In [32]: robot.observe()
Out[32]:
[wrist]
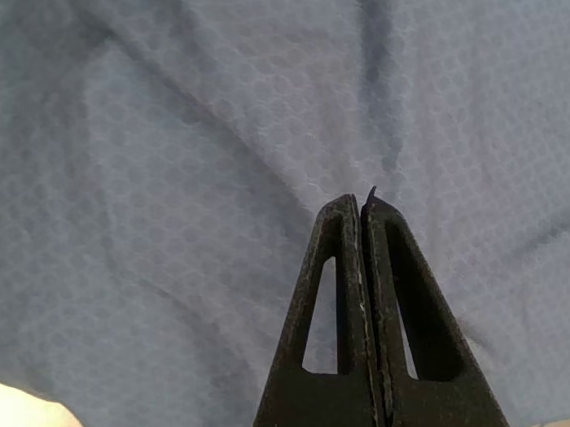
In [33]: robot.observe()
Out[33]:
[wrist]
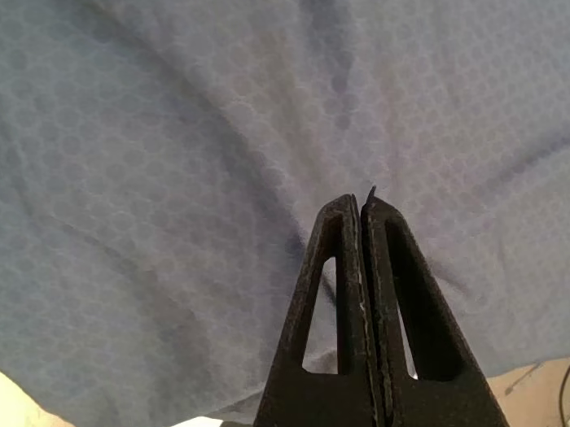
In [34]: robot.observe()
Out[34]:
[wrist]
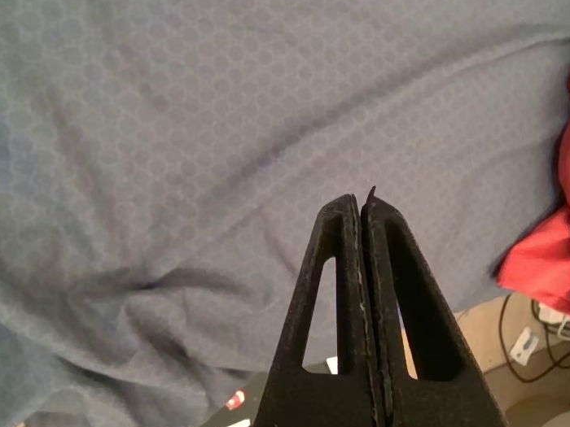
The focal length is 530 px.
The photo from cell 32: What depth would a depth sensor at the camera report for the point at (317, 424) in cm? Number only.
7.4
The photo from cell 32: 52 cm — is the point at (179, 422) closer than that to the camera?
yes
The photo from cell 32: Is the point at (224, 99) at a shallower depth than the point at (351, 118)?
yes
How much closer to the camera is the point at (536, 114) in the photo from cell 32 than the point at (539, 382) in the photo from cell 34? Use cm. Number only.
98.3
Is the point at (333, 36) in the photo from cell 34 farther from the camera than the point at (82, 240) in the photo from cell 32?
yes
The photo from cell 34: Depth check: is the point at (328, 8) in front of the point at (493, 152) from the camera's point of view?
yes
